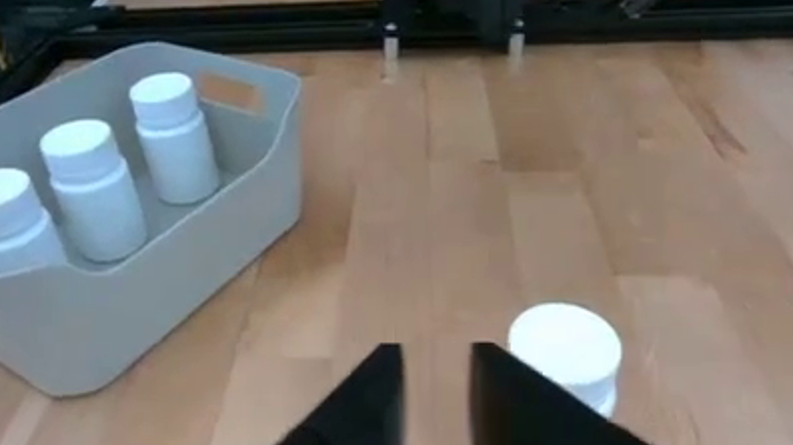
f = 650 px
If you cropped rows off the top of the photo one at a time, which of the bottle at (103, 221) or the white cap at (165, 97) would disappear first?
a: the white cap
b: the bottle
a

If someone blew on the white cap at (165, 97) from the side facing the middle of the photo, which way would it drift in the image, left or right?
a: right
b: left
b

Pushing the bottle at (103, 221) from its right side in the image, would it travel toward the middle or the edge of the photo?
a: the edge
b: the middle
a

